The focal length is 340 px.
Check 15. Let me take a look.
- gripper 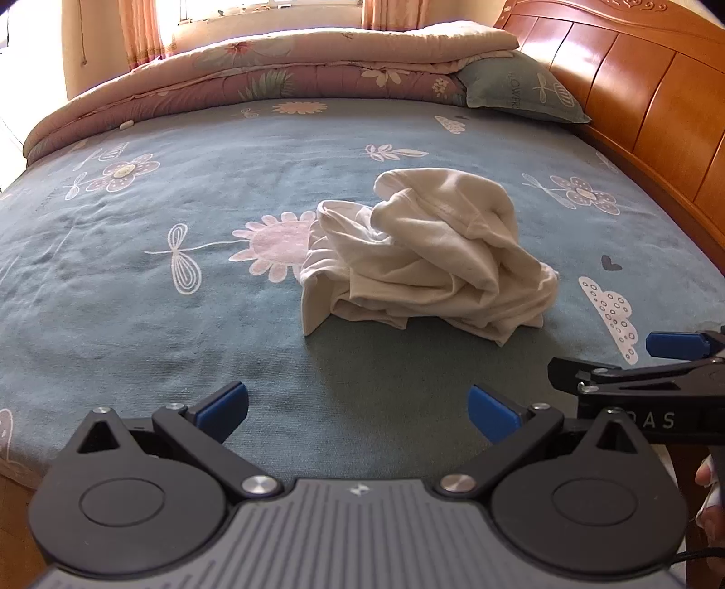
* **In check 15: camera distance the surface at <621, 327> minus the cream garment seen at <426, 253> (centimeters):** 7.1
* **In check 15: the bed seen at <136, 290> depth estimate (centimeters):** 31.8
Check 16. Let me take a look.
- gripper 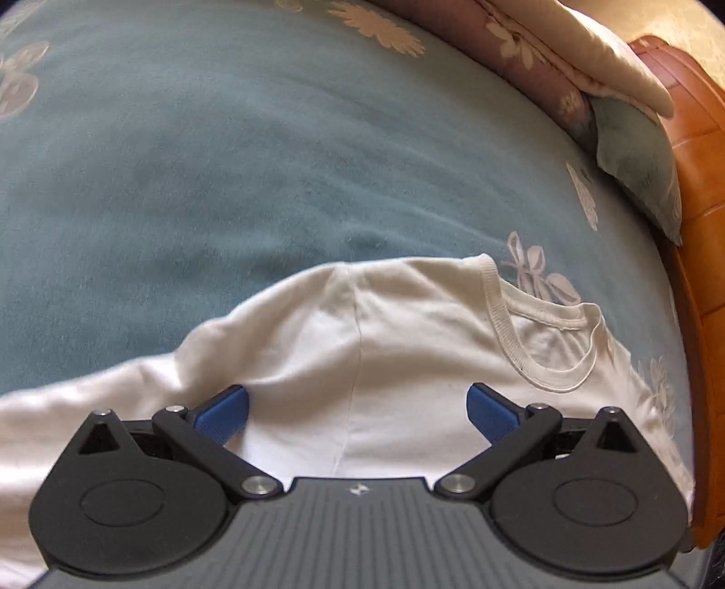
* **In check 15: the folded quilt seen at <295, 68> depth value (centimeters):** 82.0
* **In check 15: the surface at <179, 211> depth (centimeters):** 42.2
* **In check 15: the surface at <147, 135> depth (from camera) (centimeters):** 68.7
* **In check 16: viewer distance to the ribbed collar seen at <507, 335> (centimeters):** 21.7
